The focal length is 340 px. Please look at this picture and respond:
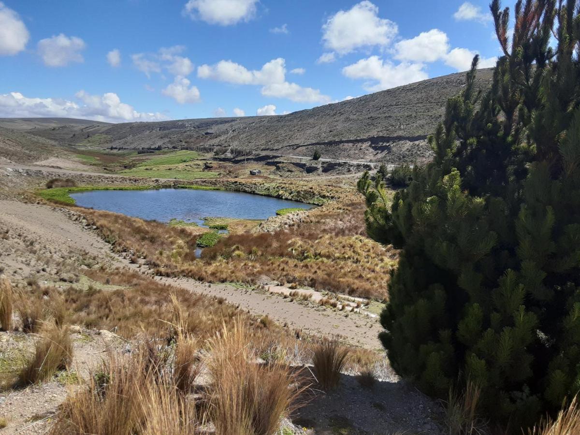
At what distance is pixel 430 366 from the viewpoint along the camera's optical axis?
4059 mm

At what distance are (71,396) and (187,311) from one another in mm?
5960

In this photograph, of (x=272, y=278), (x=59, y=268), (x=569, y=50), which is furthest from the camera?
(x=272, y=278)

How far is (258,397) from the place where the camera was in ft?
9.53

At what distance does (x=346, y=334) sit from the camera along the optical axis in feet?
34.0

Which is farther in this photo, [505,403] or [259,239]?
[259,239]

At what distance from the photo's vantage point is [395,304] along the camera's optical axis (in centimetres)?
507

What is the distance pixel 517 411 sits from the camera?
3588 millimetres

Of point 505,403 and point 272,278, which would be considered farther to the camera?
point 272,278

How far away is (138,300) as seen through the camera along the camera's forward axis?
31.7 feet

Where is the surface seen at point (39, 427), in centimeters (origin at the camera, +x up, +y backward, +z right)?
(-171, -276, -203)

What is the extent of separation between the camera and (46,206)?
30.9 m

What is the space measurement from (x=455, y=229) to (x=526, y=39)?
3855 millimetres

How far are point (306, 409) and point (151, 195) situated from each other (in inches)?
2178

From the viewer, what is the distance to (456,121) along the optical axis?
20.5ft

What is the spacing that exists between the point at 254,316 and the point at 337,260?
1102cm

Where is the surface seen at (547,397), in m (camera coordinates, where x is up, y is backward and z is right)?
(-1.82, -3.44, 2.61)

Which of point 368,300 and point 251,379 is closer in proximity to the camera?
point 251,379

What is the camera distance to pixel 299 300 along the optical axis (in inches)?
522

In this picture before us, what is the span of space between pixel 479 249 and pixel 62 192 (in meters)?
57.1

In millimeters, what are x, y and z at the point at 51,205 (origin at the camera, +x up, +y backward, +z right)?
(1182, -32594, -22869)

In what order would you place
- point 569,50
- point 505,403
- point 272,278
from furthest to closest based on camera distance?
point 272,278 → point 569,50 → point 505,403

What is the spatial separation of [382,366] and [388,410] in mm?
2003
